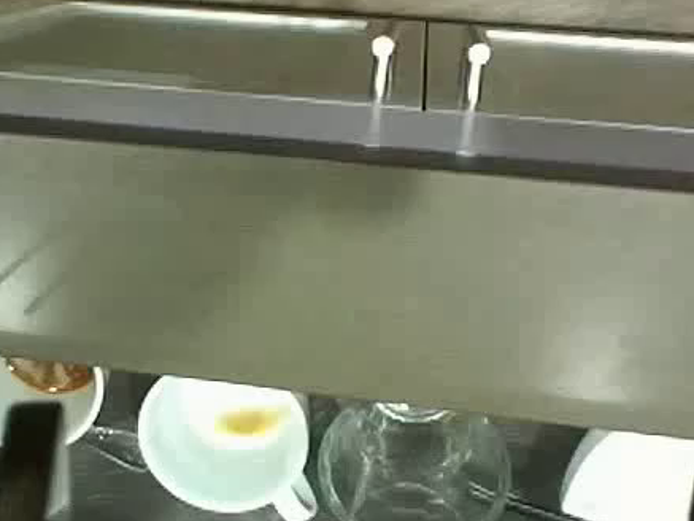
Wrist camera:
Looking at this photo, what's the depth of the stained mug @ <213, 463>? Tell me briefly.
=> The distance between the lens and the stained mug @ <213, 463> is 666 millimeters.
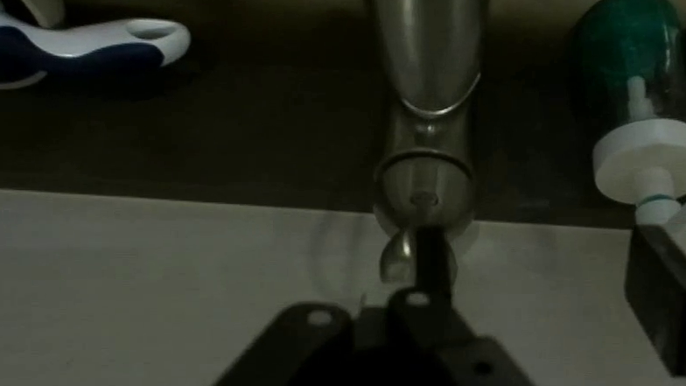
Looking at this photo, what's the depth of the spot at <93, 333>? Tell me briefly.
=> The distance between the lens and the spot at <93, 333> is 406 millimeters.
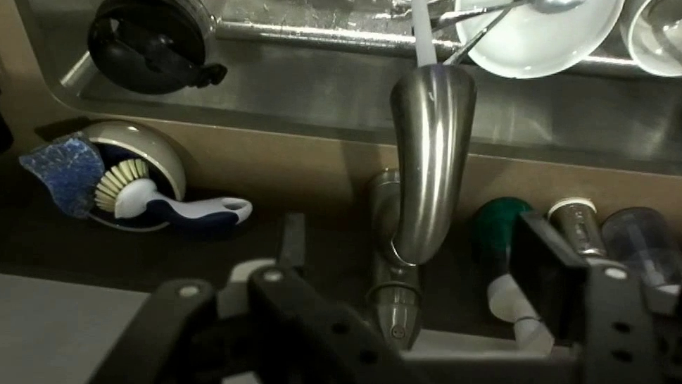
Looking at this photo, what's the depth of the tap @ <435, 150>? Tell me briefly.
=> The distance between the lens and the tap @ <435, 150> is 293 millimeters.
